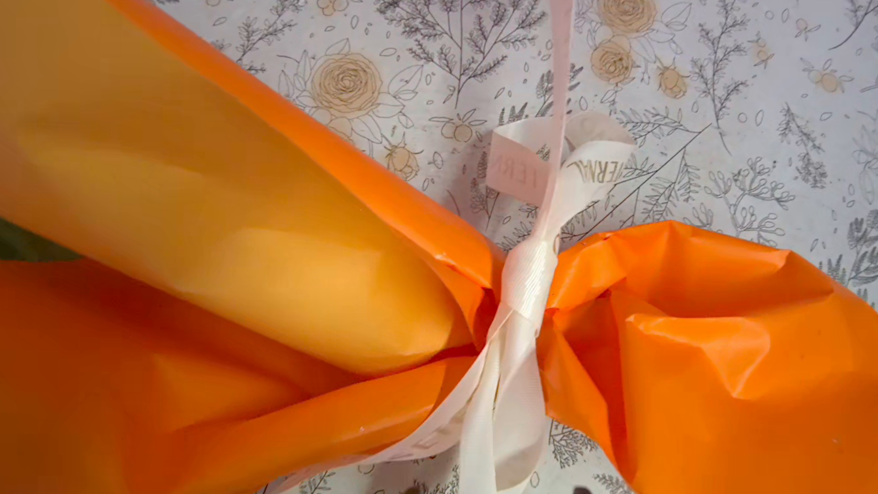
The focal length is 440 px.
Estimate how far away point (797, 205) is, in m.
0.262
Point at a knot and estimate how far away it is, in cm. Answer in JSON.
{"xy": [533, 258], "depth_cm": 15.5}
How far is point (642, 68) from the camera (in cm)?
27.4
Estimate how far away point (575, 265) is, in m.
0.185
